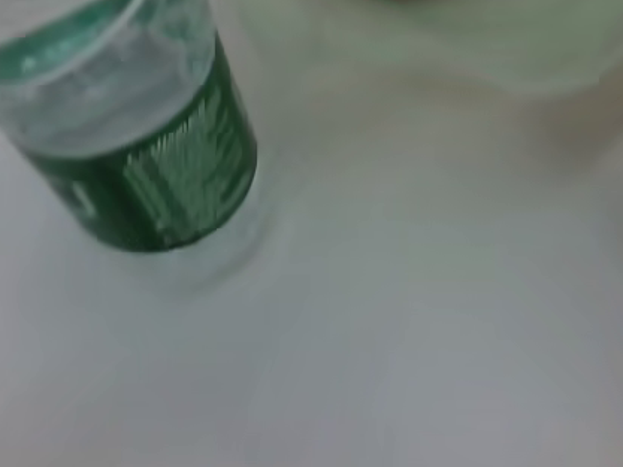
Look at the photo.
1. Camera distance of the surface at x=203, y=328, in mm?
273
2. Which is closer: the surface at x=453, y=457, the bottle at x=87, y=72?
bottle at x=87, y=72
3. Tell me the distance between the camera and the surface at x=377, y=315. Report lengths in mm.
267
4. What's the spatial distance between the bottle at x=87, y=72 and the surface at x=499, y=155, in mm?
141
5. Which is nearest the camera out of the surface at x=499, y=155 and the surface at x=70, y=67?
surface at x=70, y=67
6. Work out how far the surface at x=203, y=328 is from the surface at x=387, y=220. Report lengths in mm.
65
